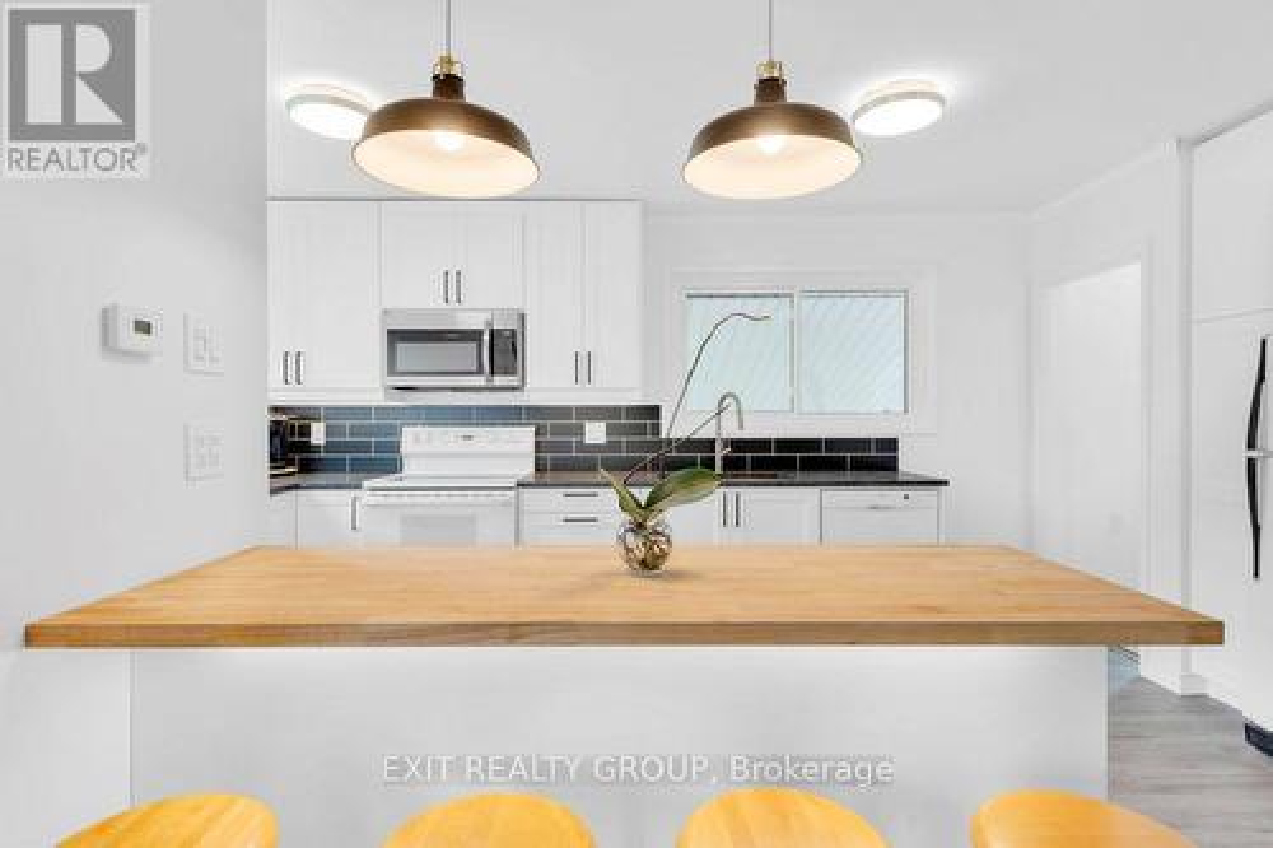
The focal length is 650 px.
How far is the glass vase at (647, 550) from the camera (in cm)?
142.7
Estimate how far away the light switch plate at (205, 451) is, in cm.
152.1
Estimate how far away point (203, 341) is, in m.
1.525
